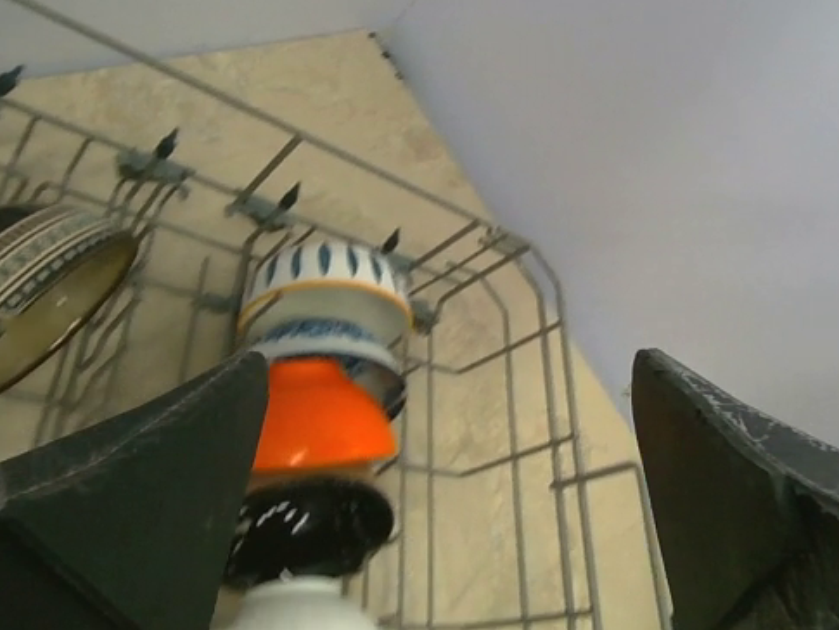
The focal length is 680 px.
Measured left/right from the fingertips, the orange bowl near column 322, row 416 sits 0.08 m left.
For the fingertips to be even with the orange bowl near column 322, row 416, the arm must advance 0.10 m.
